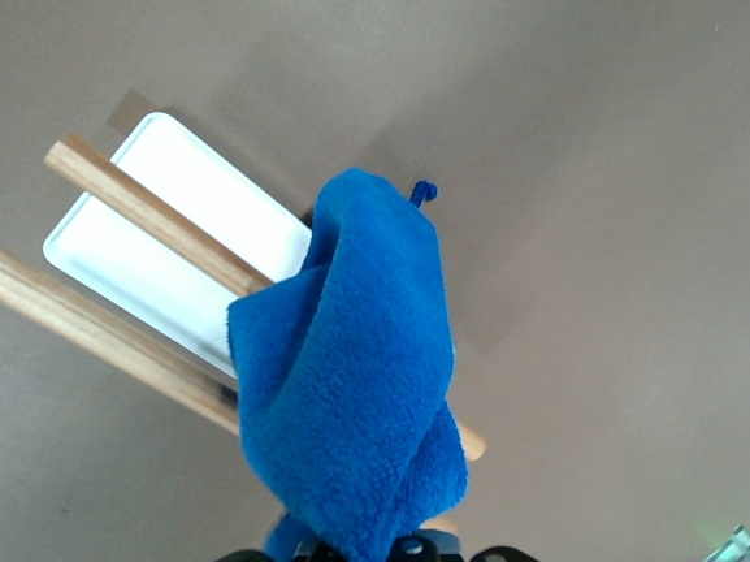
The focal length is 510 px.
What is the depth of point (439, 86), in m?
0.31
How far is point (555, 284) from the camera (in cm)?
37.9
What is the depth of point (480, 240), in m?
0.35
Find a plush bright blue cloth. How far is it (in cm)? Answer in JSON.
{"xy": [342, 350], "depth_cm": 15.2}
